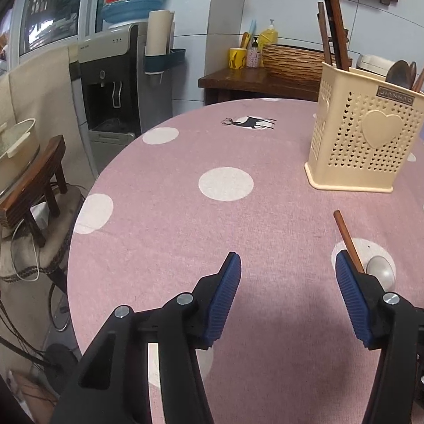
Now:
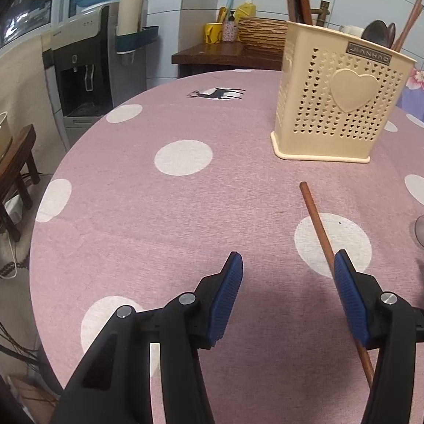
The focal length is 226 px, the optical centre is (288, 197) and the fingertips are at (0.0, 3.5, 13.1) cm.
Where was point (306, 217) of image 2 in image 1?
[340, 241]
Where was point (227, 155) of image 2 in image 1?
[266, 183]
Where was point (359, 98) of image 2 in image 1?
[386, 136]
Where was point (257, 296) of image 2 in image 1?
[301, 309]
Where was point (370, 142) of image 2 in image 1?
[393, 174]
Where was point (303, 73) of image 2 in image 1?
[339, 114]
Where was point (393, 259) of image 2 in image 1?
[413, 278]
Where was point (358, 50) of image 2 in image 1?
[386, 93]
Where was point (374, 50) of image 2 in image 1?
[400, 93]
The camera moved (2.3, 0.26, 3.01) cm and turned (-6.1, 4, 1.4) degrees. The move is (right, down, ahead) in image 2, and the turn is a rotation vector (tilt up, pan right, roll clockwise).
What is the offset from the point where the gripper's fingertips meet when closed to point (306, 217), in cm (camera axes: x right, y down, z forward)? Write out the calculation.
Match in image 1: (340, 241)
Lens distortion: too large to triangulate
Depth by eye ≈ 20.9 cm
Right of the camera = (x − centre x) × depth / focal length = (306 − 288) × 20.9 / 226 = 1.7 cm
Down from the camera = (y − centre y) × depth / focal length = (217 − 197) × 20.9 / 226 = 1.8 cm
From the fingertips = (right, down, depth) − fingertips = (1.7, 1.8, 20.9) − (0.0, 3.5, 13.1) = (1.7, -1.7, 7.8) cm
Between the fingers? no
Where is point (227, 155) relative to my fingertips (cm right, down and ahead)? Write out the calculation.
Match in image 1: (266, 183)
Lens distortion: too large to triangulate
Depth by eye ≈ 25.3 cm
Right of the camera ≈ -7.2 cm
Down from the camera ≈ -5.0 cm
From the fingertips = (right, down, depth) − fingertips = (-7.2, -5.0, 25.3) − (0.0, 3.5, 13.1) = (-7.2, -8.5, 12.2) cm
Between the fingers? no
